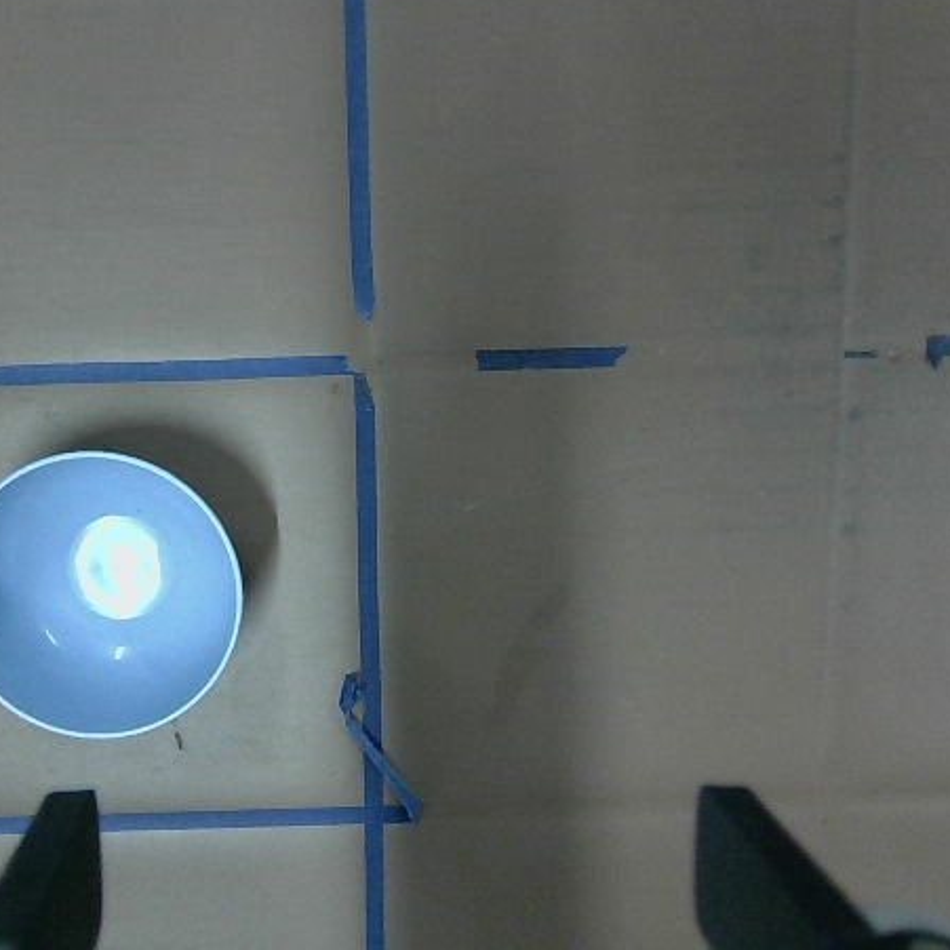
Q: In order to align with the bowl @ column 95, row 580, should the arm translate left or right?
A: left
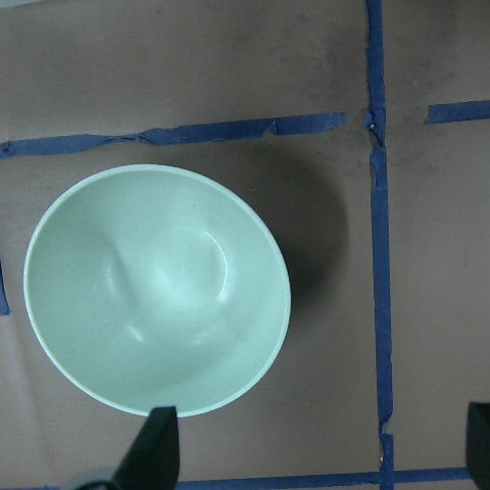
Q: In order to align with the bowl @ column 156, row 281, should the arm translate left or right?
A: left
